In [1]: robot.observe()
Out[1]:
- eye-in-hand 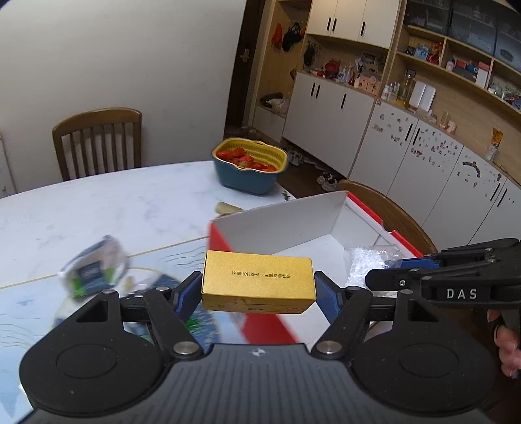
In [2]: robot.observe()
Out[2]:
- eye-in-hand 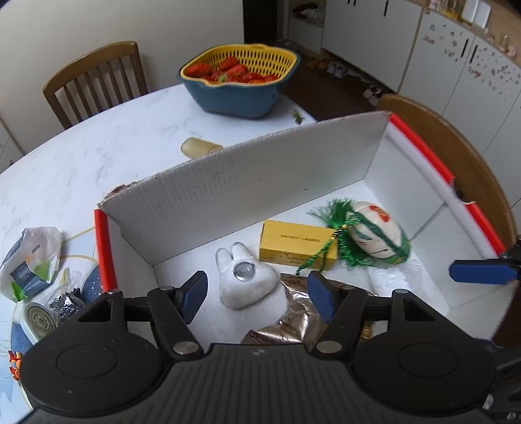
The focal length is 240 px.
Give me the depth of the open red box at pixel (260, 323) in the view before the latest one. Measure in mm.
245 millimetres.
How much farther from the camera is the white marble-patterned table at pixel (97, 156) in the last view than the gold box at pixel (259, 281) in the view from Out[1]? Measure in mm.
196 millimetres.
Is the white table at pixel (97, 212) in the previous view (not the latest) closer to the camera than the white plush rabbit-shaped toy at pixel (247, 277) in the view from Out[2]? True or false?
False.
